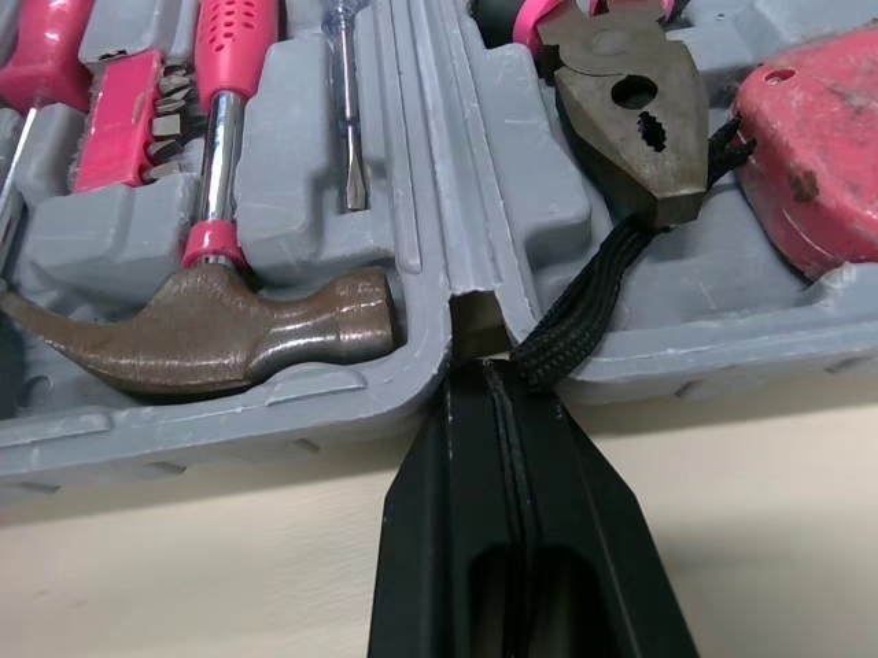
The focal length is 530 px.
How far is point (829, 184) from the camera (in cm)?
8.6
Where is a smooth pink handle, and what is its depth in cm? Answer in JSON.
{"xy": [236, 28], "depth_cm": 13.3}
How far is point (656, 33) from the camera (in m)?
0.11
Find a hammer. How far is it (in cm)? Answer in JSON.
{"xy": [206, 336], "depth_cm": 9.2}
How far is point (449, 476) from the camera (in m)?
0.07
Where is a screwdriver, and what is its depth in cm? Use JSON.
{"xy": [346, 102], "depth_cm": 12.4}
